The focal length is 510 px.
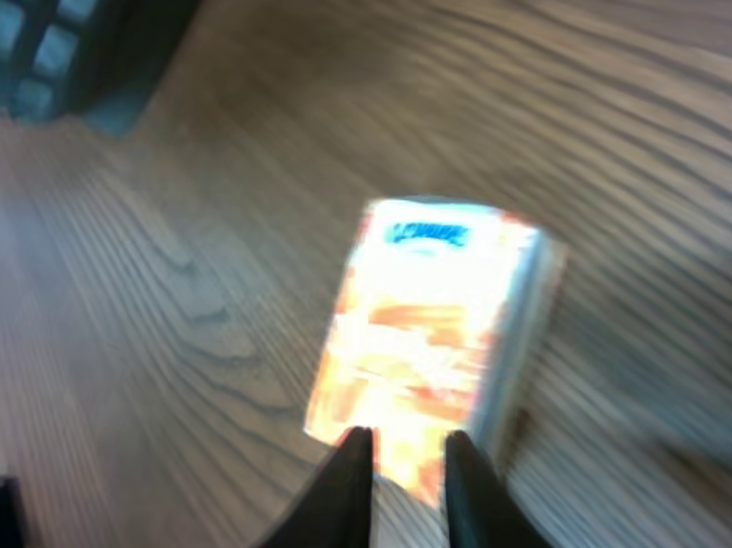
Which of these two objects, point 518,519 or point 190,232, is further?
point 190,232

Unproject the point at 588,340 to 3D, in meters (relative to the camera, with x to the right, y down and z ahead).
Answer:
(0.059, 0.018, 0.128)

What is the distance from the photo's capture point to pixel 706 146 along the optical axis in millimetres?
117

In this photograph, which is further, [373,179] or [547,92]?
[373,179]

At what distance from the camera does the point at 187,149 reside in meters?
0.27

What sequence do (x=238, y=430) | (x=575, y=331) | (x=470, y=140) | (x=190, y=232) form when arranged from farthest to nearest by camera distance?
1. (x=190, y=232)
2. (x=238, y=430)
3. (x=470, y=140)
4. (x=575, y=331)

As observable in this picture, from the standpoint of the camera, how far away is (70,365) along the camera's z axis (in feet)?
1.04

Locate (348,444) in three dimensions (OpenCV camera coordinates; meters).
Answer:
(-0.003, 0.028, 0.083)

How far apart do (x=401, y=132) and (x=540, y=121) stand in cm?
5.2

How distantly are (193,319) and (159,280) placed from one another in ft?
0.13

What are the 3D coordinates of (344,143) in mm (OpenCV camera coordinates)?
(-8, -51, 199)

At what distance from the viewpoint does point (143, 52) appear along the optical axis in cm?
28.8

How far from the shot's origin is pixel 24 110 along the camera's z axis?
10.98 inches

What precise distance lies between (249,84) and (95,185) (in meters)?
0.15

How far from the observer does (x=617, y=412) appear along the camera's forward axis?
120 mm

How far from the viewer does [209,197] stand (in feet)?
0.83

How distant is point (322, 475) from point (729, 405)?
0.306ft

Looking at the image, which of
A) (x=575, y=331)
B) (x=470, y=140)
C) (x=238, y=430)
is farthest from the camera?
(x=238, y=430)

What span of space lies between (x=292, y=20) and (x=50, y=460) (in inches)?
11.14

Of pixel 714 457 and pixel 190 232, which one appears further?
pixel 190 232

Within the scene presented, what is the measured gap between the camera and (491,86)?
159 mm

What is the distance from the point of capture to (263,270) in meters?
0.22

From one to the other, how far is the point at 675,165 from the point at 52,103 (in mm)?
297
